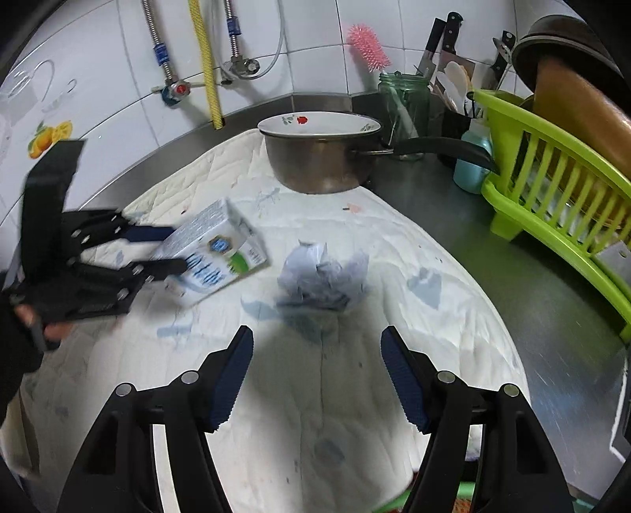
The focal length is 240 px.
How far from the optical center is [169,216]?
0.365 meters

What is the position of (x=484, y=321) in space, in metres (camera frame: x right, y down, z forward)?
(0.158, 0.049, 0.181)

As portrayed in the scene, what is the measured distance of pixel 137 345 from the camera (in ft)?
0.692

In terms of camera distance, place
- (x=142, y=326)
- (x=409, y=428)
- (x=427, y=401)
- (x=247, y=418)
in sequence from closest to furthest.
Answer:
(x=427, y=401)
(x=409, y=428)
(x=247, y=418)
(x=142, y=326)

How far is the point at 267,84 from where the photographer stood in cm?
40.3

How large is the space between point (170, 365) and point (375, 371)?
0.190 meters

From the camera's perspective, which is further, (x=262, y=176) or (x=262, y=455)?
(x=262, y=176)

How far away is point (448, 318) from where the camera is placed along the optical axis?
0.630 feet

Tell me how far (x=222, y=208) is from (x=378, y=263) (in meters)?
0.159

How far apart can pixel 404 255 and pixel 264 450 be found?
226 mm

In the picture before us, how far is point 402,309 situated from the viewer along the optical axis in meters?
0.205

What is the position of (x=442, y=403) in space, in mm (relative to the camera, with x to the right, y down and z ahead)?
(41, 43, 61)

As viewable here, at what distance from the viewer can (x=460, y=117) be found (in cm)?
31.0

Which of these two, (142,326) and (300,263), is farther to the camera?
(142,326)

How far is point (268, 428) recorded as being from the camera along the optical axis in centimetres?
15.4

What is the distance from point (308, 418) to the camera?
0.158m

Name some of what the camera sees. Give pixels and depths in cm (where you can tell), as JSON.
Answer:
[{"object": "green dish rack", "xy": [552, 174]}, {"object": "paper ball", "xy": [322, 276], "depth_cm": 19.3}, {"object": "steel pot", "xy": [320, 158], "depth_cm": 29.2}, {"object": "carton", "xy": [221, 249], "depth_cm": 20.1}]

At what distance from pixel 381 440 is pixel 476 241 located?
0.835ft
